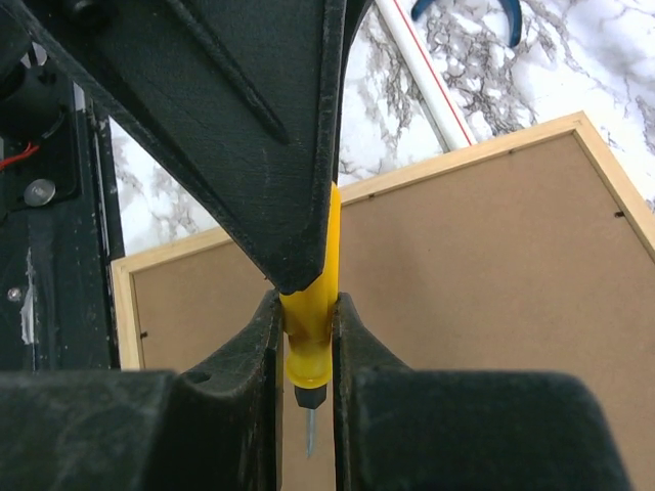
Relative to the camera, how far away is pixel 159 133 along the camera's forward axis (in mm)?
85

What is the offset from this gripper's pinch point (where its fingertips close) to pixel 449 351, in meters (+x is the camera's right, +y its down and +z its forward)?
(0.095, 0.058, 0.152)

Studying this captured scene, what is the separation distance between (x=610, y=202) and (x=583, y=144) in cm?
5.4

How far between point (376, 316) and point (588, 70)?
364mm

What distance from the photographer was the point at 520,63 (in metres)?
0.43

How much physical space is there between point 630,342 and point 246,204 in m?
0.32

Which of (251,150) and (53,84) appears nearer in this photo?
(251,150)

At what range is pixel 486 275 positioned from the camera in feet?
1.04

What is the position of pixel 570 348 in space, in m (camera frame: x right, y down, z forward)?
(0.176, 0.073, 0.291)

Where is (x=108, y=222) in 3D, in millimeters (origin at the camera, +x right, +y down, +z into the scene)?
(-213, -25, 383)

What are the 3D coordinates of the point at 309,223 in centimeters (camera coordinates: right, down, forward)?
(-0.5, -0.6, 9.4)

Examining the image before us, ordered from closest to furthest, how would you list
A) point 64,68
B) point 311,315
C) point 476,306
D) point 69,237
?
point 64,68 → point 311,315 → point 476,306 → point 69,237

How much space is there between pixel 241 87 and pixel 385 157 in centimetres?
32.5

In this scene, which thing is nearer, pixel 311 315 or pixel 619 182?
pixel 311 315

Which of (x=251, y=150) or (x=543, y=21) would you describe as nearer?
(x=251, y=150)

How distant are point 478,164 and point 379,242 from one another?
113 millimetres

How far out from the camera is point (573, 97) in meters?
0.41

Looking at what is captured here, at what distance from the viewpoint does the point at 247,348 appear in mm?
93

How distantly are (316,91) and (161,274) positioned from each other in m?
0.30

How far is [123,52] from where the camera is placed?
0.270ft

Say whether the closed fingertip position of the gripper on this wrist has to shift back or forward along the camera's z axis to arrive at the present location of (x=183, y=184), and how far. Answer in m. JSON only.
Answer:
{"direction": "back", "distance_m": 0.059}

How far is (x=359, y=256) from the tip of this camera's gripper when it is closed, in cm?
18.8

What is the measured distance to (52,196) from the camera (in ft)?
1.26

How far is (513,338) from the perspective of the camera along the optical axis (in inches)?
11.75

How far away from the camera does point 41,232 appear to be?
0.38 metres

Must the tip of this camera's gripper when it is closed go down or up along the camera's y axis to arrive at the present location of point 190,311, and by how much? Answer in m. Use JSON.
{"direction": "down", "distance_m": 0.033}

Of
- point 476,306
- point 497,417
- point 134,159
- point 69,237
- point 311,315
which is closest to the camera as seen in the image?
point 497,417
